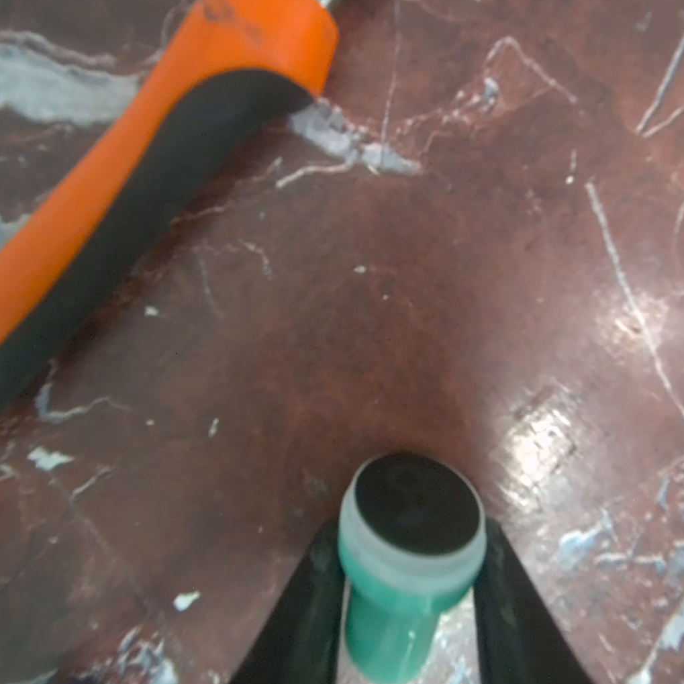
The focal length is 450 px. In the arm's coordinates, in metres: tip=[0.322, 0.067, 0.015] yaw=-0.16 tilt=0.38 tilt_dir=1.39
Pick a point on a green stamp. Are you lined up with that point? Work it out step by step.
Green stamp: pixel (405, 558)
Where the gripper would land: (409, 542)
Gap right in the image ~ -0.002 m
Gap up in the image ~ 0.010 m (as if seen from straight overhead; perspective puts the point's pixel below the landing spot)
Image right, in the arm's axes = (cos(yaw), sin(yaw)) = (cos(-0.16), sin(-0.16)) = (0.987, -0.159)
Image up, in the arm's axes = (-sin(yaw), cos(yaw)) = (0.159, 0.987)
Move = gap right * image right + gap up * image up = -0.002 * (0.987, -0.159) + 0.010 * (0.159, 0.987) = (0.000, 0.010) m
Goal = tip + move = (0.322, 0.067) + (0.000, 0.010) = (0.322, 0.077) m
Distance to move = sqrt(0.000**2 + 0.010**2) = 0.010 m
Lined up (within 0.02 m)? 0.010 < 0.02, so yes
